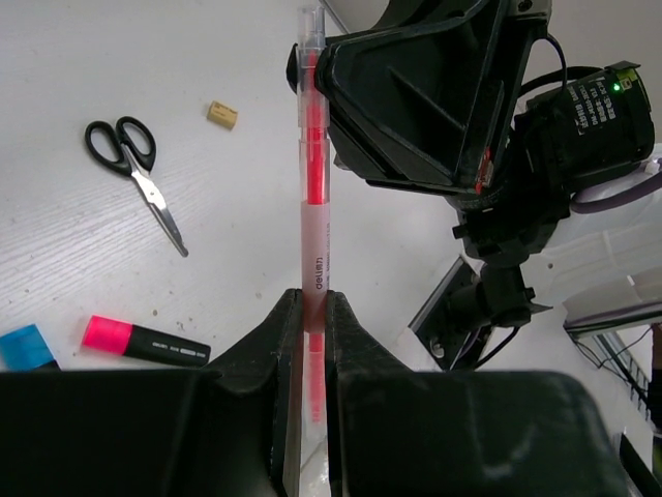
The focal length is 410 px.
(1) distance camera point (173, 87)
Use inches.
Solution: 18.6 in
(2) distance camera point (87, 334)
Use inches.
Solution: 12.6 in
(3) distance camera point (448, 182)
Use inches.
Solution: 6.7 in
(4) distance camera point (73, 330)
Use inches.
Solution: 12.9 in
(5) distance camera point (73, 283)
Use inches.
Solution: 13.4 in
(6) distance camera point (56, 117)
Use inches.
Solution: 15.0 in
